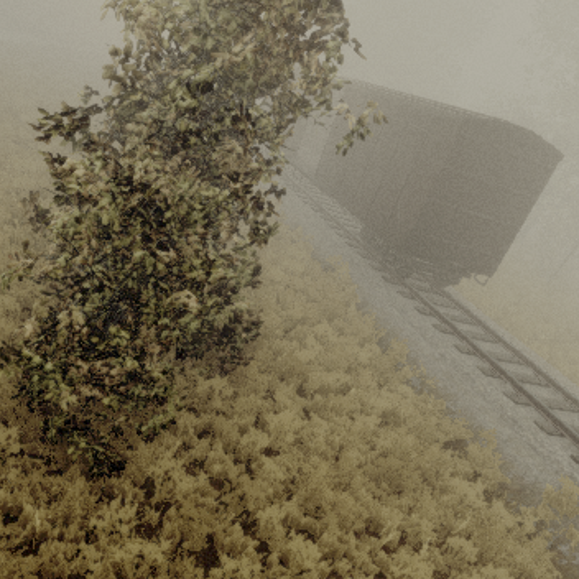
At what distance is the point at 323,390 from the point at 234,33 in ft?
20.6

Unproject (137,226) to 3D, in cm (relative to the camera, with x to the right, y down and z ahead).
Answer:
(-147, -56, 509)

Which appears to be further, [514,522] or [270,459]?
[514,522]

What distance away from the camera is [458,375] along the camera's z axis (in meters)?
12.3

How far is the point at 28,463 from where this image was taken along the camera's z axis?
5.85m

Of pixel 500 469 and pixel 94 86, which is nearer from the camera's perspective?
pixel 500 469

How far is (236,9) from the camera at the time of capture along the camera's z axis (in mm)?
6548

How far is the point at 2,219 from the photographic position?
478 inches

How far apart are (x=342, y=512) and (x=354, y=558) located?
1.97 ft

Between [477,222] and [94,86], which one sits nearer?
[477,222]

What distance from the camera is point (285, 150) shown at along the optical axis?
85.8 ft

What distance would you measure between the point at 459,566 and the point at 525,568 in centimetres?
102

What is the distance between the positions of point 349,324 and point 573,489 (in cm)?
667

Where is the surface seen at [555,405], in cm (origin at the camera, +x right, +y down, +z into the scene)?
(592, 270, 1207)

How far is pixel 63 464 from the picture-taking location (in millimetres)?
6093

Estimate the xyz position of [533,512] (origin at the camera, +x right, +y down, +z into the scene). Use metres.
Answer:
(3.91, 3.62, 8.32)

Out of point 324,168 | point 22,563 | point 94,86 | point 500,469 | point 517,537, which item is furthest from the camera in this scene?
point 94,86

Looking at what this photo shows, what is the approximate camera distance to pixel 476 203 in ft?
51.8

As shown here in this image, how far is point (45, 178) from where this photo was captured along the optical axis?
1457 cm

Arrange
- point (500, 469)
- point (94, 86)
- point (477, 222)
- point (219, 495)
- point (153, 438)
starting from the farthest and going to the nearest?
1. point (94, 86)
2. point (477, 222)
3. point (500, 469)
4. point (153, 438)
5. point (219, 495)

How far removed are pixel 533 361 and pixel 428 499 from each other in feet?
30.3

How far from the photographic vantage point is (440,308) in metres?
16.3
